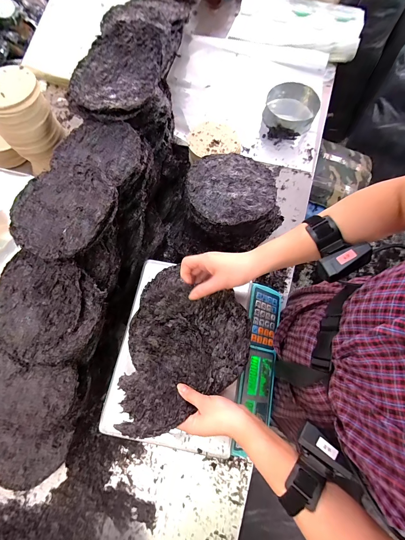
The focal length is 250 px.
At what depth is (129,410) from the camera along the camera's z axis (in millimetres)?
388

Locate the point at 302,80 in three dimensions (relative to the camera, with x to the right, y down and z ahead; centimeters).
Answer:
(40.8, -77.3, 101.5)

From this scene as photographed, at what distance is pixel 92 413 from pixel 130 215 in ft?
1.54

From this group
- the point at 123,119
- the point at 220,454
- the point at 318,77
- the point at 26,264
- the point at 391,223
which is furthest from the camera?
the point at 318,77

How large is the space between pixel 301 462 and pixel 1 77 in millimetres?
976

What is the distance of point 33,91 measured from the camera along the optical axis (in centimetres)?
59.6

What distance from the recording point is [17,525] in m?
0.51

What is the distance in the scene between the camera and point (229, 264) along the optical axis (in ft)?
1.24

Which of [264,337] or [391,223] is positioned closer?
[391,223]

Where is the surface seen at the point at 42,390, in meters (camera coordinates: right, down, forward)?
(-0.304, 0.229, 0.473)

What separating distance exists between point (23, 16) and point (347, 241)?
2.05 meters

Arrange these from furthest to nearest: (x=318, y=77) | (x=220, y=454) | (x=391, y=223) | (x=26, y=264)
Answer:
(x=318, y=77)
(x=26, y=264)
(x=220, y=454)
(x=391, y=223)

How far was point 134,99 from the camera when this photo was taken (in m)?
0.56

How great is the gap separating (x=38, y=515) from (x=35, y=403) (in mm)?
269

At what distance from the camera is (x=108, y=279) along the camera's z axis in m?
0.51

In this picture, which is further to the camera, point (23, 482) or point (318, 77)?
point (318, 77)

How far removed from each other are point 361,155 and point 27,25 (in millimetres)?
1853

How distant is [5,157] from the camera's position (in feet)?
2.62

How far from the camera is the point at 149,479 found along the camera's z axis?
1.799 feet

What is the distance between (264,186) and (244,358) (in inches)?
14.78

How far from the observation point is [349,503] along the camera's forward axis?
0.29 meters

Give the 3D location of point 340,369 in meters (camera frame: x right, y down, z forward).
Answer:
(0.171, 0.122, 0.307)

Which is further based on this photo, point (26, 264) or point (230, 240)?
point (230, 240)
